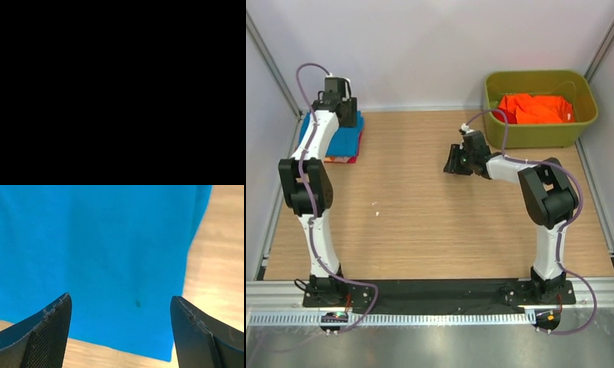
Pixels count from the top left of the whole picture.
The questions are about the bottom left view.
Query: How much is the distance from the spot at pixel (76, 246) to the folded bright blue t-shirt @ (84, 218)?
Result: 0.026 m
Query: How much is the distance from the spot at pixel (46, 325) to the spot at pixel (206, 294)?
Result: 0.209 m
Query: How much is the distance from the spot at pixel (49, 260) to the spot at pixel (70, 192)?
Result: 0.064 m
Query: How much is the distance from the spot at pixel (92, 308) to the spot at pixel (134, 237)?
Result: 0.076 m
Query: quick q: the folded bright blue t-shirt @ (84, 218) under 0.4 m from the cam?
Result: yep
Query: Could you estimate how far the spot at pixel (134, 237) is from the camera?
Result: 0.217 m
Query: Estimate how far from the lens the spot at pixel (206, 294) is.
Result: 0.270 m
